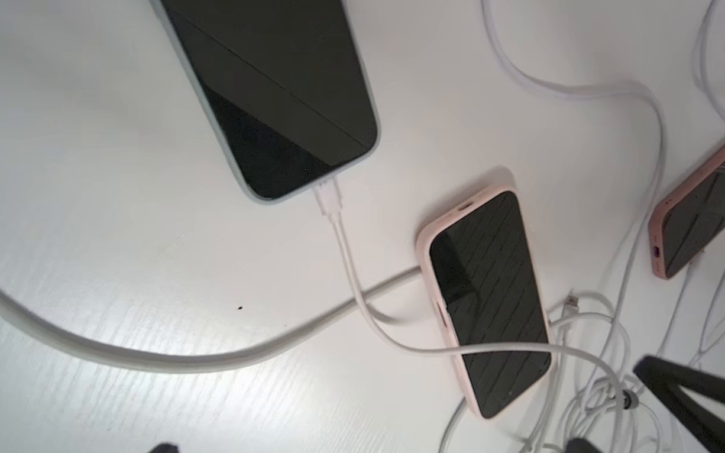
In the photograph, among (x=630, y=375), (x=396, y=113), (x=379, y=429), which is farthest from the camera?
(x=630, y=375)

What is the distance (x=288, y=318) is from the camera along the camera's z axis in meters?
0.214

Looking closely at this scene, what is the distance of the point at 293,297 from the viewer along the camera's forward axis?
0.212m

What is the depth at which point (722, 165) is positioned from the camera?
13.82 inches

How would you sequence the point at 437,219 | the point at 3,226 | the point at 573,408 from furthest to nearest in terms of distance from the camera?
the point at 573,408 → the point at 437,219 → the point at 3,226

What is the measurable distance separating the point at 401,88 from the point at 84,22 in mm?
136

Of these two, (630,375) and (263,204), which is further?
(630,375)

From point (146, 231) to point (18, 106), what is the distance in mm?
60

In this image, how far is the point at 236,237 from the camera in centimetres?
19.2

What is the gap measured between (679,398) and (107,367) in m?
0.286

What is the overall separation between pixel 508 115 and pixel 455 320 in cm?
12.5

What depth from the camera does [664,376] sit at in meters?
0.202

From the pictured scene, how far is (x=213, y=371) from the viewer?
0.200m

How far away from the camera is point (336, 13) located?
0.177m

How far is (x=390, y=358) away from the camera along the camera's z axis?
25.2 centimetres

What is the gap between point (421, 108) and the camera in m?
0.217

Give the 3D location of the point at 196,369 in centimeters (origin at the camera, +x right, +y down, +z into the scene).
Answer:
(-8.1, 6.6, 19.7)

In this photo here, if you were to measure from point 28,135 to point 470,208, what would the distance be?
207 mm

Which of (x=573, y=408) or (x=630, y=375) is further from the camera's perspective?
(x=630, y=375)

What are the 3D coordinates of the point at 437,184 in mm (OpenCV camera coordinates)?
(45, -23, 234)

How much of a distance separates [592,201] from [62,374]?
0.341 metres

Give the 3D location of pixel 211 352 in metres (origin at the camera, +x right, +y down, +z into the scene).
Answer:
(-0.075, 0.059, 0.201)

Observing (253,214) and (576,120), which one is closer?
(253,214)
